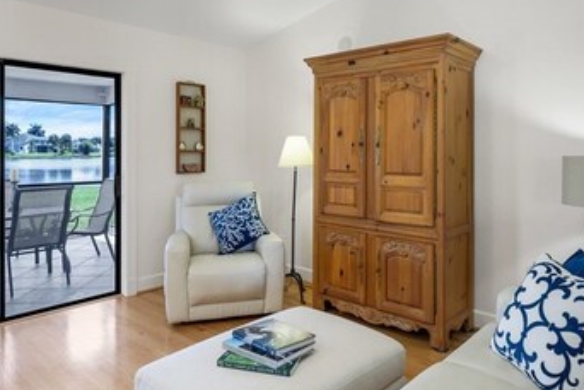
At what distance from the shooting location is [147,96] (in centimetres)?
412

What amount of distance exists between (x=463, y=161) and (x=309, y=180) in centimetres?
167

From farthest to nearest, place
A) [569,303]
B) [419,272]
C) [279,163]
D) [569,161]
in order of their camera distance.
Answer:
[279,163] > [419,272] > [569,161] > [569,303]

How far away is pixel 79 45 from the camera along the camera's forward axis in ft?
11.9

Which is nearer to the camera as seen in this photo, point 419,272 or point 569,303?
point 569,303

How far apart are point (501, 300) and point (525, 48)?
71.6 inches

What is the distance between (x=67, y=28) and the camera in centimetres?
355

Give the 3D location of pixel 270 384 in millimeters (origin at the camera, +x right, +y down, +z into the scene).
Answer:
(-70, 683, 1725)

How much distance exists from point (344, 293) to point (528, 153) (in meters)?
1.69

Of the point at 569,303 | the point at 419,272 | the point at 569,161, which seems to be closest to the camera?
the point at 569,303

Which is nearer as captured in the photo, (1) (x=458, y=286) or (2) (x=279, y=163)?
(1) (x=458, y=286)

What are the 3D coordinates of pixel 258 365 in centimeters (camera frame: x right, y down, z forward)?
(-12, 65, 183)

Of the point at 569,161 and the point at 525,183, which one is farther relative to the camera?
the point at 525,183

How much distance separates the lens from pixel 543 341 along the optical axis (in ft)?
5.31

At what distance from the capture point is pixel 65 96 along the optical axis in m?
3.77

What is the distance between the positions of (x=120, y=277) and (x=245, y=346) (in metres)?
2.65

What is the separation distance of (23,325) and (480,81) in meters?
3.85

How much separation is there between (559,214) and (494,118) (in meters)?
0.78

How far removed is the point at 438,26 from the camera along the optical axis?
3309 millimetres

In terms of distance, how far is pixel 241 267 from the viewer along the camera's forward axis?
3.48 m

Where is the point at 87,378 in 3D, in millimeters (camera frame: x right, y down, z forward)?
(-1154, 1027, 2733)

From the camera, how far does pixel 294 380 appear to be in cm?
175

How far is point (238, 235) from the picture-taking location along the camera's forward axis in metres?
3.75
